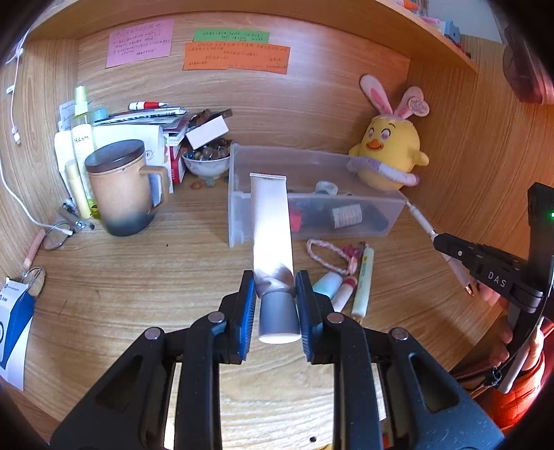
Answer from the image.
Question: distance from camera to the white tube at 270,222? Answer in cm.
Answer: 14.3 cm

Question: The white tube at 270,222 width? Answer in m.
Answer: 0.024 m

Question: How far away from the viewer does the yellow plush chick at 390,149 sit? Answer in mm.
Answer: 369 mm

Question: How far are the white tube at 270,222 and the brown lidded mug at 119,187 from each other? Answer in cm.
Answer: 19.8 cm

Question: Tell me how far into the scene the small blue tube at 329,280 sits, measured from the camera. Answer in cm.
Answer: 22.4 cm

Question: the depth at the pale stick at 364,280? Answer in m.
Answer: 0.228 m

